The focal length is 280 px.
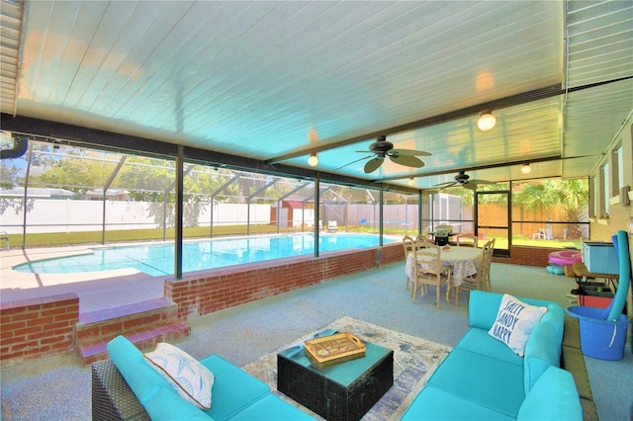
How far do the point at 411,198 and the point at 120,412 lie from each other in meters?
14.8

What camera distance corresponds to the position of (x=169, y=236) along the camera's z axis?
38.9ft

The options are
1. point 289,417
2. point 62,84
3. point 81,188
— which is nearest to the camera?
point 289,417

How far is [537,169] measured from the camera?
6.62 metres

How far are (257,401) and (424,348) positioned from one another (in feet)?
7.06

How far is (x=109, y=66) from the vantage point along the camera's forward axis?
202 cm

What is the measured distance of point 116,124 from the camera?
3236 mm

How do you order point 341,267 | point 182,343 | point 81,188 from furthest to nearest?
point 81,188
point 341,267
point 182,343

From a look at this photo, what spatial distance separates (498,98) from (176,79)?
2.82m

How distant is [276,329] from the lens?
3600mm

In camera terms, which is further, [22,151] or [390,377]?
[22,151]

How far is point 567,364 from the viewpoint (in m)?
1.77

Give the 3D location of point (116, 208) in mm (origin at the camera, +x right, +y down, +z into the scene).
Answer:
(-7077, -87, 10016)

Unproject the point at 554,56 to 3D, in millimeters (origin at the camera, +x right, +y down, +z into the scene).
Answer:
(1632, -1055, 1944)

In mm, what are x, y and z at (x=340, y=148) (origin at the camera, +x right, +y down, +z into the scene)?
(387, -986, 4523)

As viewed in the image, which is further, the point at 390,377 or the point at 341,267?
the point at 341,267

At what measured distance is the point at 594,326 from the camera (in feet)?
9.66

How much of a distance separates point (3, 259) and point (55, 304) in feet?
20.7

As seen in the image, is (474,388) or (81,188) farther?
(81,188)

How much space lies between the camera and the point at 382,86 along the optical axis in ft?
7.85

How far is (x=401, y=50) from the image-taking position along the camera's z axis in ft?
6.10

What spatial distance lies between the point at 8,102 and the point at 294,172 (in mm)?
4166

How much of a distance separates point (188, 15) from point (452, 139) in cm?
380
